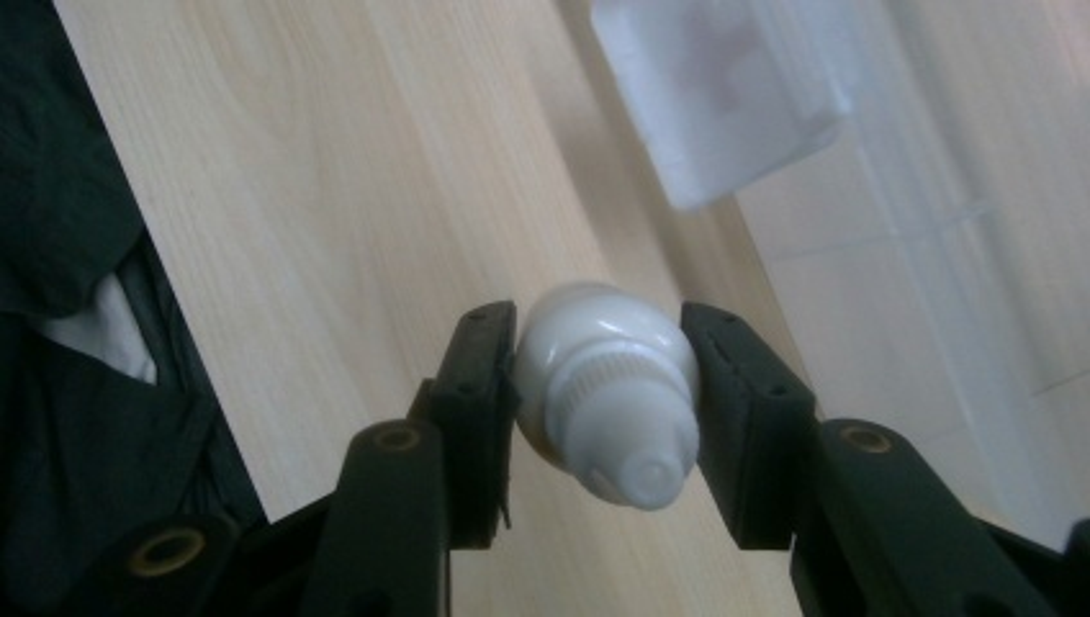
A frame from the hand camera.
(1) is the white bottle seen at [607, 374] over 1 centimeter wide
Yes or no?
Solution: yes
